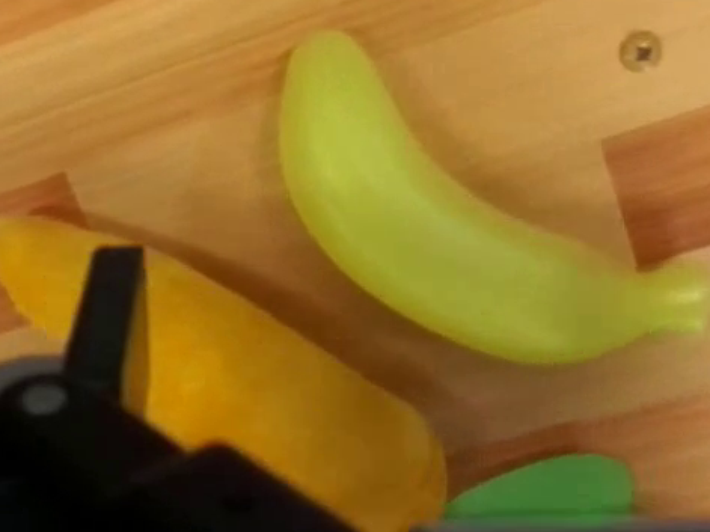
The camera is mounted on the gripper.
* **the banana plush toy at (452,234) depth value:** 8.7 inches.
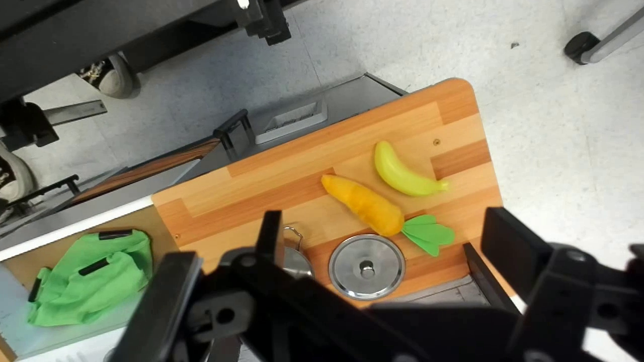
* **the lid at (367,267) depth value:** 18.1 inches.
